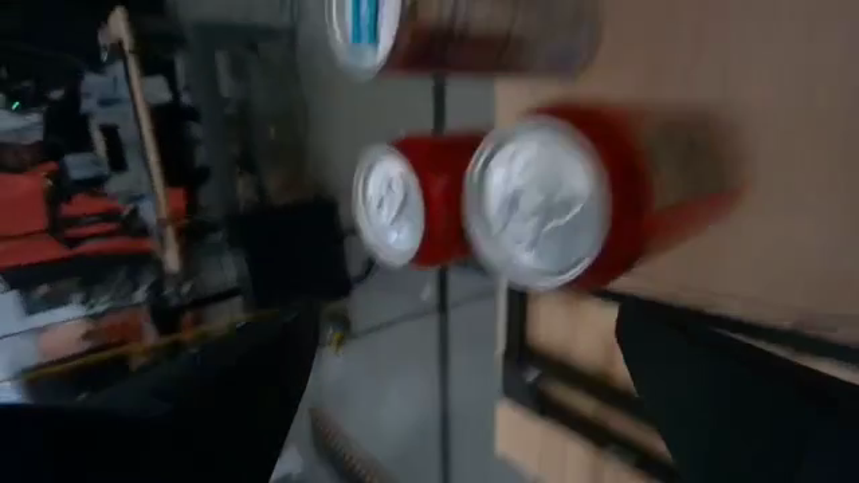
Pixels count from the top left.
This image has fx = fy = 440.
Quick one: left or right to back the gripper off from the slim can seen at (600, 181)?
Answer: left
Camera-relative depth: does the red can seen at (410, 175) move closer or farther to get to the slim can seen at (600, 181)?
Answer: closer
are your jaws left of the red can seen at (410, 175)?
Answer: no
